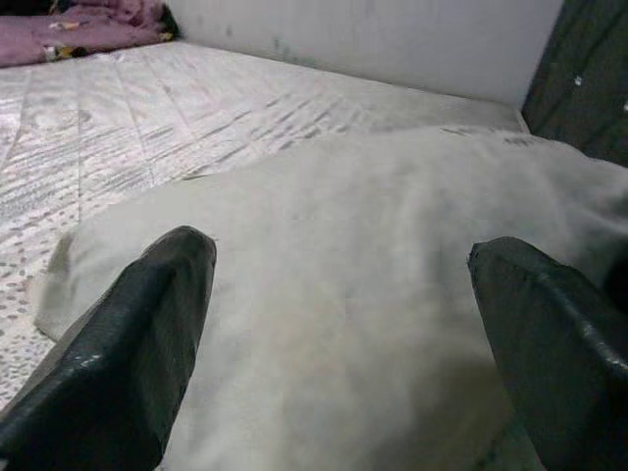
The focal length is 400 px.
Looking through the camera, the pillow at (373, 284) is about 217 millimetres away.
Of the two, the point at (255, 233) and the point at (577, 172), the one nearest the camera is the point at (255, 233).
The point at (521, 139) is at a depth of 430 millimetres.
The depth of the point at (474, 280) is 105 millimetres.
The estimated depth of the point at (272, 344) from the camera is 186 millimetres.
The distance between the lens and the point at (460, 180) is 317 millimetres.
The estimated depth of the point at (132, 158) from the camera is 666 millimetres.
